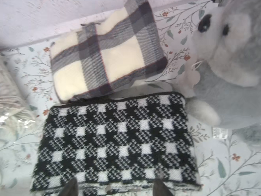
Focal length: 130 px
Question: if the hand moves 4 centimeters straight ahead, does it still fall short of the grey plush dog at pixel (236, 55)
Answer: Yep

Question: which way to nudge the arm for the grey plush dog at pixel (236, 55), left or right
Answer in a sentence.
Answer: From the hand's current position, the grey plush dog at pixel (236, 55) is to the right.

